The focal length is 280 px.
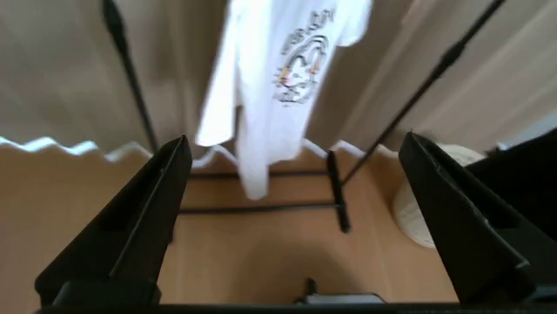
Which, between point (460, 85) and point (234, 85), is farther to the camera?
point (460, 85)

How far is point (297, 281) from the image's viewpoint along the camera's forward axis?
3.638 ft

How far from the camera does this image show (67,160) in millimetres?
1220

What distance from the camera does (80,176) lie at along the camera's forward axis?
47.01 inches

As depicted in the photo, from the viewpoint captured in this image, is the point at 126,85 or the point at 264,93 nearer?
the point at 264,93

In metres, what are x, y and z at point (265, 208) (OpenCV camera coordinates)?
(-0.035, 0.218, 1.228)

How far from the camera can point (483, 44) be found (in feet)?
2.956

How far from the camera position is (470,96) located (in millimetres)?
1125

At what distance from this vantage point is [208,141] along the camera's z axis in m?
0.462

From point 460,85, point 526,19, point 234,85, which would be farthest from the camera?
point 460,85

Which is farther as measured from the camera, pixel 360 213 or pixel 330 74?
pixel 360 213

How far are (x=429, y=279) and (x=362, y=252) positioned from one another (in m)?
0.303

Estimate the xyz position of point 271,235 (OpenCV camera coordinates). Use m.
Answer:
(-0.008, 0.325, 1.181)

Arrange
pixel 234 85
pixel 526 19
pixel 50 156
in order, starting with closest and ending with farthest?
1. pixel 234 85
2. pixel 526 19
3. pixel 50 156

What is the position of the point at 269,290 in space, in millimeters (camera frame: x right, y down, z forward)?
(-17, 506, 1079)

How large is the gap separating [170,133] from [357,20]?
823mm

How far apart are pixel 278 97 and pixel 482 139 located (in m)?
1.374

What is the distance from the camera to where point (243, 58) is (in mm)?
398

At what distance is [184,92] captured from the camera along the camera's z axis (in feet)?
2.989

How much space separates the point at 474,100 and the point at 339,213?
0.730m

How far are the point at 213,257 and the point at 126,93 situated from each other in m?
0.671

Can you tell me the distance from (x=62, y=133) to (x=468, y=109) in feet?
5.537

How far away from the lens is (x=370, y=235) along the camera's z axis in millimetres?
1245
